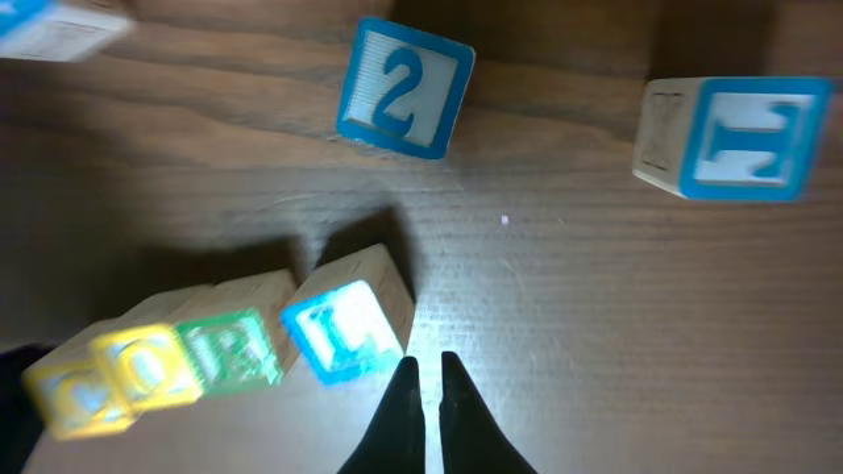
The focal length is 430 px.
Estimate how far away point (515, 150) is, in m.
0.140
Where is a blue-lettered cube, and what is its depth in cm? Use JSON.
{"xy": [730, 129], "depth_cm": 10.5}
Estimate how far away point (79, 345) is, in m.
0.148
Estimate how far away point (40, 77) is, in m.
0.142
